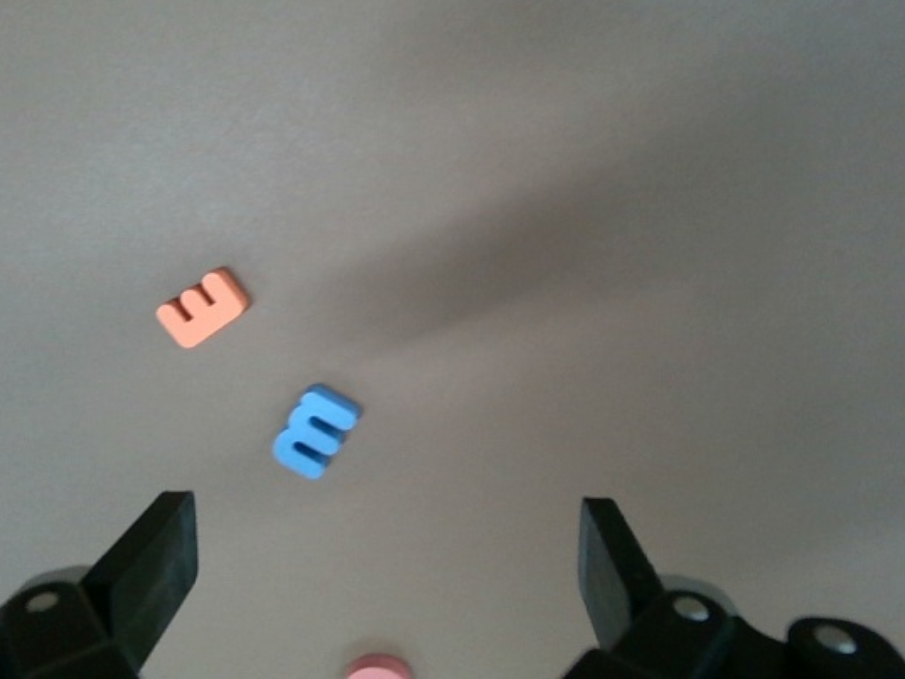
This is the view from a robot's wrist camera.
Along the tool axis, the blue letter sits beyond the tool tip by 0.105 m.
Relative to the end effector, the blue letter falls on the left.
